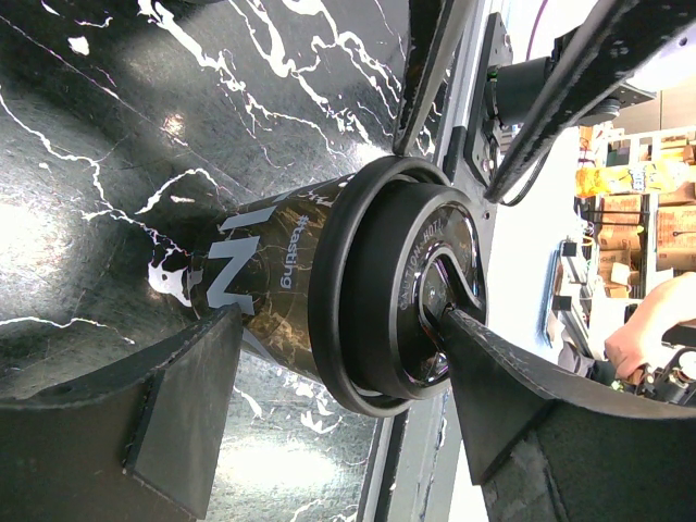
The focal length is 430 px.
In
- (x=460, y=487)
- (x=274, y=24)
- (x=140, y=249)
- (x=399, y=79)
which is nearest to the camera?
(x=140, y=249)

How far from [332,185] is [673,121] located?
4.267 metres

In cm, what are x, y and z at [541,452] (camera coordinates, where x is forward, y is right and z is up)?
(7.7, 3.5, -3.4)

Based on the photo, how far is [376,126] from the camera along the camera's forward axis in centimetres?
30.4

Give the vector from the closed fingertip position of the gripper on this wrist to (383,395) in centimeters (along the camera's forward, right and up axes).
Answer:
(-1.0, 1.3, -2.4)

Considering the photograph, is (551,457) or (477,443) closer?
(551,457)

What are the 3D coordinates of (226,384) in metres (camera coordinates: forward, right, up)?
(0.130, -0.038, -0.037)

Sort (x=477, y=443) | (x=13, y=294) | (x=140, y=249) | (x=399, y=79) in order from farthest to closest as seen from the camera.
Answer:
(x=399, y=79) → (x=140, y=249) → (x=13, y=294) → (x=477, y=443)

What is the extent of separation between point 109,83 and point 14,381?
0.111 m

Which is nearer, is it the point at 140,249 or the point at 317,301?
the point at 317,301

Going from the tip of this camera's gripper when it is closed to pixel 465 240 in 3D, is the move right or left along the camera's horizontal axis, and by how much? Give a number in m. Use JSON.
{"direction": "right", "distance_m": 0.044}

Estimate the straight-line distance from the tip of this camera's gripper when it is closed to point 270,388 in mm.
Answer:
100

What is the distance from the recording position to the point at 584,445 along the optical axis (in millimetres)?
63

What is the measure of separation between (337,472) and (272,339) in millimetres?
176

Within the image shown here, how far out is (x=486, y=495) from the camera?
0.106 metres

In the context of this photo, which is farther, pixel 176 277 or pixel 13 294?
pixel 176 277

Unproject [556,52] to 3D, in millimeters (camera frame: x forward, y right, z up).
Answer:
(405, 200, 205)

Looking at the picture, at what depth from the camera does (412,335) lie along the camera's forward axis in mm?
129

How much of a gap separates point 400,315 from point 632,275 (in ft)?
12.513

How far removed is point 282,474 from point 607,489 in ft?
0.683

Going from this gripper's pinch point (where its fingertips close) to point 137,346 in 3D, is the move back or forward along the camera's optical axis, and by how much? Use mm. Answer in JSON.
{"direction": "forward", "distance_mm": 20}

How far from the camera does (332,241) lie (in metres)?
0.117

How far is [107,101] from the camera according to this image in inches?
6.22

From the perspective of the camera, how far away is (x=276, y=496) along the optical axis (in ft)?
0.762

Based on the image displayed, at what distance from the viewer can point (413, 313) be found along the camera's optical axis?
12.9 cm

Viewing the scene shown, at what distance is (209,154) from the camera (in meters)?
0.194

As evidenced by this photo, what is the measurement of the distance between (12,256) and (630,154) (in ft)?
14.039
